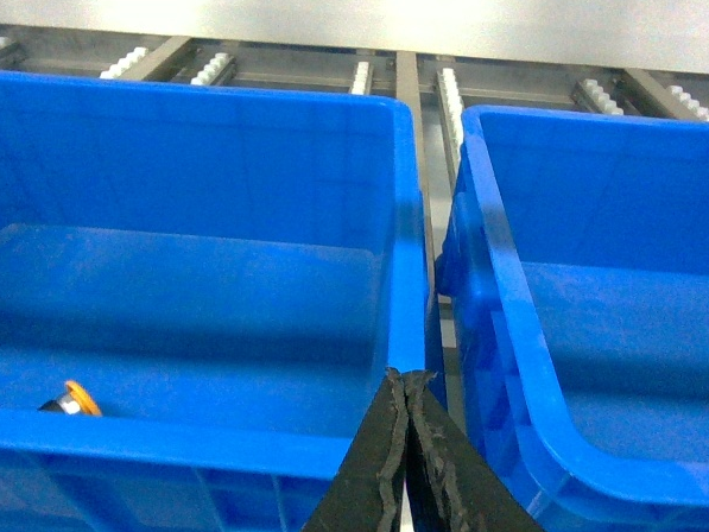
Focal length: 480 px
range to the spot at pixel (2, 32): 1.00 meters
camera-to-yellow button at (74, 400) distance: 0.32 meters
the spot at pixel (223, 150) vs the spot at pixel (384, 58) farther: the spot at pixel (384, 58)
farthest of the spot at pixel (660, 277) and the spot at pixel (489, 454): the spot at pixel (660, 277)
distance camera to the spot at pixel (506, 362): 0.22 meters
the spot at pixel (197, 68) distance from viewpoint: 0.97 meters
